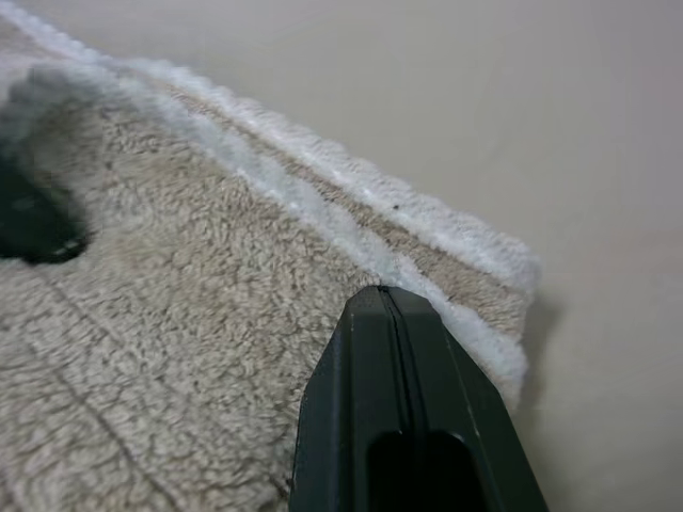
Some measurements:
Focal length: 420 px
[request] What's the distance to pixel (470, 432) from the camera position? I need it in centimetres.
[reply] 5.8 centimetres
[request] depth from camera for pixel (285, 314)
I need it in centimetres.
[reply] 8.8 centimetres
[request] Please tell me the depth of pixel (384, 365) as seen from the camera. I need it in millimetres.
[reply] 66 millimetres
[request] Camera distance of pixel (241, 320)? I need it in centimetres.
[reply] 8.5 centimetres
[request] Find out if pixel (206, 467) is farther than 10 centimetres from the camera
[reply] No
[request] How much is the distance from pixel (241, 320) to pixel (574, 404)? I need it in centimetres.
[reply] 7.8 centimetres
